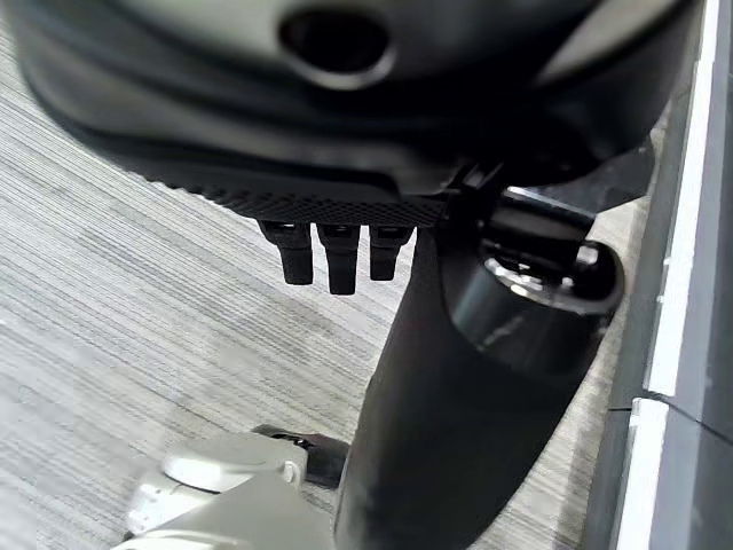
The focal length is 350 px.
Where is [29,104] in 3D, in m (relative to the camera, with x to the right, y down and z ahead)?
(-0.587, -0.310, 0.566)

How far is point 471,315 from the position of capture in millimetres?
63

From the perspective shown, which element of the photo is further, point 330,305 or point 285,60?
point 330,305

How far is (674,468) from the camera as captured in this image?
1.737ft

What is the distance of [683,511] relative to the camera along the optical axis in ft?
1.692

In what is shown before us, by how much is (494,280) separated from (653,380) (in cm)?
68.3

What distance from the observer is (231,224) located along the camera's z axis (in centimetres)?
60.4

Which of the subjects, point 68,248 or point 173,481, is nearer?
point 173,481

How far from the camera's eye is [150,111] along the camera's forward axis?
0.164 ft

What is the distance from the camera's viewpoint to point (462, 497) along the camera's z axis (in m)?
0.081

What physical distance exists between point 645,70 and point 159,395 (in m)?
0.623

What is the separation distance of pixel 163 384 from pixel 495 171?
0.598m

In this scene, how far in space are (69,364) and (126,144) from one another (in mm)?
616

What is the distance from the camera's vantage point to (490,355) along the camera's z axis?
0.063 meters

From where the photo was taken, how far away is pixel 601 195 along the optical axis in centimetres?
6.6

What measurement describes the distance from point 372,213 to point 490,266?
30 millimetres

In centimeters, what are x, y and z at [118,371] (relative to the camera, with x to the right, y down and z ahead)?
(-38.6, 11.9, 51.1)

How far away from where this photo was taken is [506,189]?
64 mm

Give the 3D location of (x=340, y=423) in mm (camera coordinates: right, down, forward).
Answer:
(-68, 217, 569)

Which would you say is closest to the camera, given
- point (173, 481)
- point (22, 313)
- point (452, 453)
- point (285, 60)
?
point (285, 60)

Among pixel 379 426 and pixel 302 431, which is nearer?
pixel 379 426

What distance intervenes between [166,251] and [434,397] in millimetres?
618

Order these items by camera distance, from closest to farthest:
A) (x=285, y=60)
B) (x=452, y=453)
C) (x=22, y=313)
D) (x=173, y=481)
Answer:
(x=285, y=60), (x=452, y=453), (x=173, y=481), (x=22, y=313)
